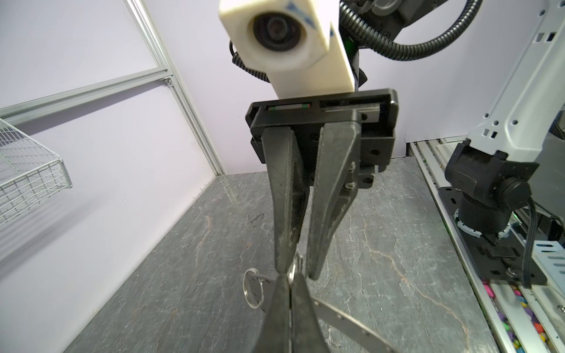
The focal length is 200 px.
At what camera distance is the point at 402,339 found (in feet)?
0.86

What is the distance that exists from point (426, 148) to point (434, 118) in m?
0.08

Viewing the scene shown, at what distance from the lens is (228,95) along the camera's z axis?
2.231 ft

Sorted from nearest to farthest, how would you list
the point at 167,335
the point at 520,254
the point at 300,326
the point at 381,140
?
the point at 300,326, the point at 381,140, the point at 520,254, the point at 167,335

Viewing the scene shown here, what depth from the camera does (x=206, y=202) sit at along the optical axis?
0.68 metres

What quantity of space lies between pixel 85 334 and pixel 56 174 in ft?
1.04

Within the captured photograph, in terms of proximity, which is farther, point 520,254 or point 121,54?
point 121,54

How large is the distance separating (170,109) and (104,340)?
60.3 centimetres

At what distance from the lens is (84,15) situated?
0.48 meters

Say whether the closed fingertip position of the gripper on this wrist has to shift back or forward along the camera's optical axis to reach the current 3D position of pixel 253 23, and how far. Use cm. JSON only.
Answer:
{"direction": "back", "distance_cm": 2.6}

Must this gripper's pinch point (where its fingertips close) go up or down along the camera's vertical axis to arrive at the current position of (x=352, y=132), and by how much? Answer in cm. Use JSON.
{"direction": "up", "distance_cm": 7.2}

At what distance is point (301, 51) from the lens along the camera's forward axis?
0.246 feet

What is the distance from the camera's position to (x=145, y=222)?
0.59 metres

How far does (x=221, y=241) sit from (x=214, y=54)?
52.7 cm

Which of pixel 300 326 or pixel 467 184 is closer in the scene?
pixel 300 326

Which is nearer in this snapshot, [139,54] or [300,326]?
[300,326]

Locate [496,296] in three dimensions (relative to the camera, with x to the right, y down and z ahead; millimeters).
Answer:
(290, 159, 272)

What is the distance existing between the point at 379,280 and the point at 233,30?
1.236 ft

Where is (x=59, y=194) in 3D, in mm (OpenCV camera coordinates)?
(-494, 43, 430)

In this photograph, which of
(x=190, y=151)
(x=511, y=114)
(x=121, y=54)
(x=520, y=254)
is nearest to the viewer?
(x=511, y=114)

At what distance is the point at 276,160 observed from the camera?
0.393 feet

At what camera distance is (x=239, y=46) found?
0.245 ft

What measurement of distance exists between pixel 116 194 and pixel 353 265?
60.8cm

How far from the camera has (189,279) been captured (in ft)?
1.44

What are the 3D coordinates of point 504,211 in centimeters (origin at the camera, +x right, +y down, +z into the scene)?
(32.2, 5.1, 29.1)

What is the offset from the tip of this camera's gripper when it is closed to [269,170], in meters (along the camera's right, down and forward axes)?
(-0.009, -0.053, 0.025)

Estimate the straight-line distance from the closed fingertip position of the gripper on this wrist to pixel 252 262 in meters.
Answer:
0.36
